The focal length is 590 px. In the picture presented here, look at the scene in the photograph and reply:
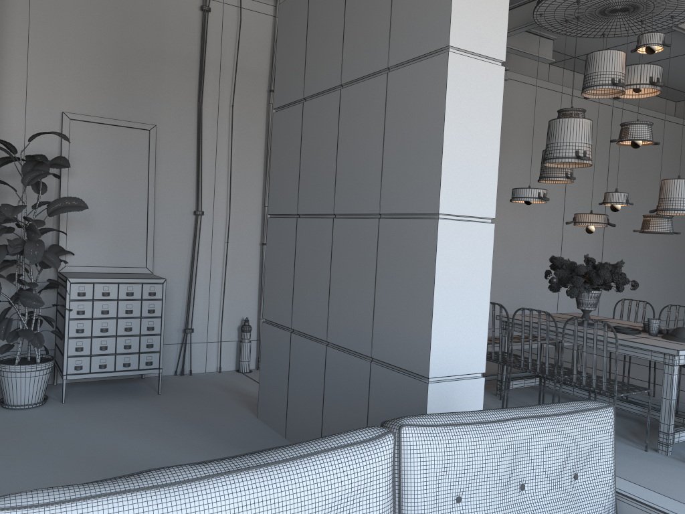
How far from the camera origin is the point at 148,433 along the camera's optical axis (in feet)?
13.9

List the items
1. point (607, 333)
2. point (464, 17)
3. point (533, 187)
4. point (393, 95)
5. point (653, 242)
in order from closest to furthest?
1. point (464, 17)
2. point (393, 95)
3. point (607, 333)
4. point (533, 187)
5. point (653, 242)

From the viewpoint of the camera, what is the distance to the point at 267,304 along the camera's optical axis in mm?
4616

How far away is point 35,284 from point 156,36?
2639 millimetres

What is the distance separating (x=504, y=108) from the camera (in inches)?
320

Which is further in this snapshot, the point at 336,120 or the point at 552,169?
the point at 552,169

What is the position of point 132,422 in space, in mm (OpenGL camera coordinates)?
(-1571, -1241, -4445)

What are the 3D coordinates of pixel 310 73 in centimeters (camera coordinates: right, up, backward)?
(-22, 127, -411)

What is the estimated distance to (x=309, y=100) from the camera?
162 inches

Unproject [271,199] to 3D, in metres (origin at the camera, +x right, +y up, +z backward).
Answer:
(-0.55, 0.45, -4.61)

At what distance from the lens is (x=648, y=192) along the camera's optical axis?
999cm

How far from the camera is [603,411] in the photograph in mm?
2172

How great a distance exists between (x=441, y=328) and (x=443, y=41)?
1.43 metres

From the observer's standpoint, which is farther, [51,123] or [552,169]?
[552,169]

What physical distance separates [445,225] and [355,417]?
1.31 metres

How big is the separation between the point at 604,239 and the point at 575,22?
4632 mm

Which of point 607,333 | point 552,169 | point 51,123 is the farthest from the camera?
point 552,169

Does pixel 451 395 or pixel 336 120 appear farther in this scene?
pixel 336 120

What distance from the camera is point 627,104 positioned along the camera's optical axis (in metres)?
9.55

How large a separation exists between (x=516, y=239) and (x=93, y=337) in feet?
19.0

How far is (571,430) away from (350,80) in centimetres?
244

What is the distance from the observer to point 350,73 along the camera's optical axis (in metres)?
3.67

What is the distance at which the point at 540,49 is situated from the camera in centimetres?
752
